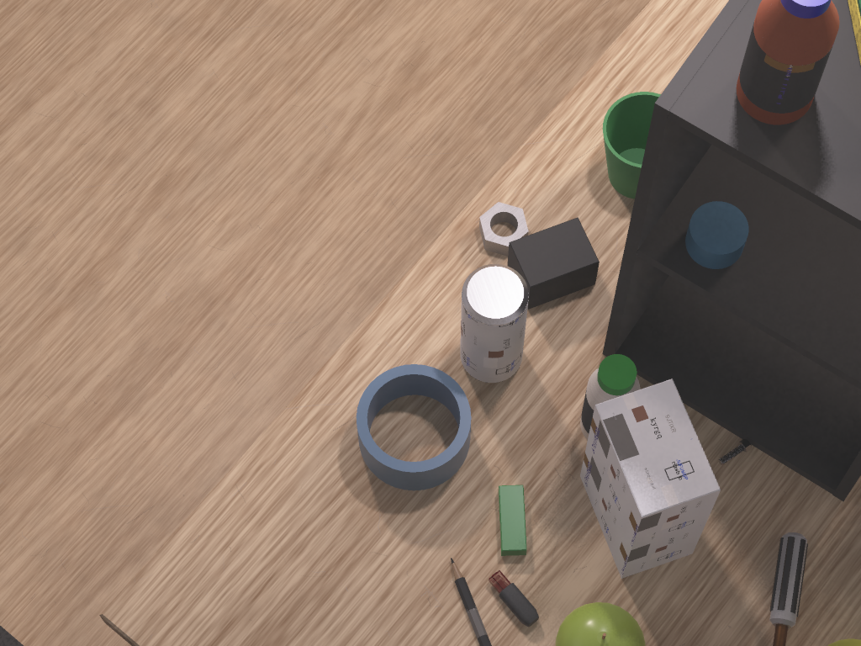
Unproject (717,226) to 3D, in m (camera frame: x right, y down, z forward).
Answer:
(0.211, -0.071, 1.376)

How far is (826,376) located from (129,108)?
1337 millimetres

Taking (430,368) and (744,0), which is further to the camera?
(430,368)

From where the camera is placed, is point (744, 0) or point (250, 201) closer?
point (744, 0)

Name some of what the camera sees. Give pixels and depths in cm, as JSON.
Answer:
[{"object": "box", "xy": [647, 478], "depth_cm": 138.0}, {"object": "block", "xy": [554, 262], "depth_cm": 158.4}]

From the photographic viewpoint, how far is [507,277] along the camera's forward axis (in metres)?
1.484

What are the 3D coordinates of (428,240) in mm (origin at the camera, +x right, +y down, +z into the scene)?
(-3, -112, 2548)

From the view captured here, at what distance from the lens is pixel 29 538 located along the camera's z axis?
7.833 feet

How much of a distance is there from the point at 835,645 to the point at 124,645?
1130 mm

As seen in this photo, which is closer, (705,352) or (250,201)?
(705,352)

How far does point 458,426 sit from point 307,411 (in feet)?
0.422

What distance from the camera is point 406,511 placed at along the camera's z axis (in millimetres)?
1549

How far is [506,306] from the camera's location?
1474mm

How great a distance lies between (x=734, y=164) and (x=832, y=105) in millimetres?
222

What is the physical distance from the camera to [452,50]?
266.5cm

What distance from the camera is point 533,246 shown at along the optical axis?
1.590 m

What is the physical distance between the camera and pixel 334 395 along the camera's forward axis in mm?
1589

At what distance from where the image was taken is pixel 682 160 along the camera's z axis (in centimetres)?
135.3
